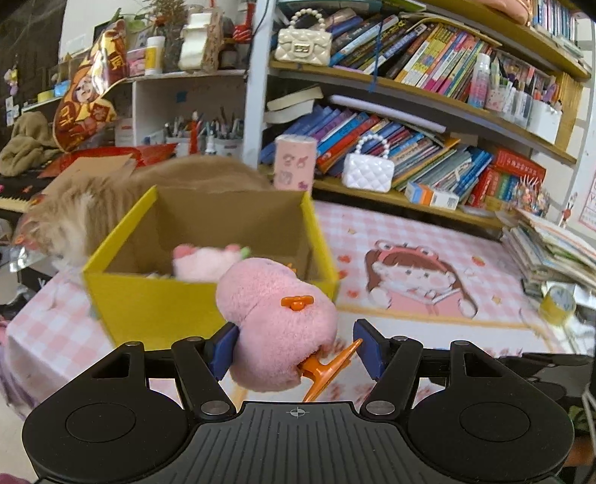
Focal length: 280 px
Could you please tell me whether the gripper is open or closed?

The gripper is partly open, with its fingers on either side of a soft toy.

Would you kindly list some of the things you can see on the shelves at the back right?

Books, small quilted handbags, a bottle, pens in holders

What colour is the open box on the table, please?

Yellow

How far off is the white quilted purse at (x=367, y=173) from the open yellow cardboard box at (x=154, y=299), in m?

0.572

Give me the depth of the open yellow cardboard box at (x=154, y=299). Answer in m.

0.221

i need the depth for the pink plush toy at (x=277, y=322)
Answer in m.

0.114

